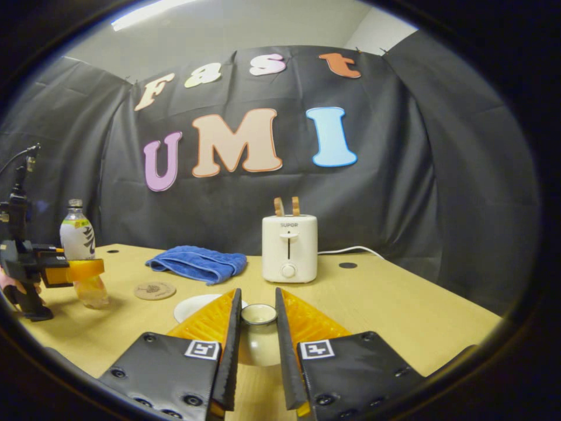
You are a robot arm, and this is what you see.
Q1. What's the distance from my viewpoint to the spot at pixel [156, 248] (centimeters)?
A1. 78.8 cm.

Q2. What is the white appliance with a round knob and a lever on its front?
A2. It is a toaster.

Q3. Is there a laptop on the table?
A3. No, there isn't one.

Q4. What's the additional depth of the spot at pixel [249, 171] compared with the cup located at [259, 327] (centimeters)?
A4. 63.5 cm.

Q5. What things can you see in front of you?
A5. I can see a toaster with bread in it, a blue towel, a bottle, a white plate, a round coaster, a cup between my jaws, and colourful letters on a black curtain.

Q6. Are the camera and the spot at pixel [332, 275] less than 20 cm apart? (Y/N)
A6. N.

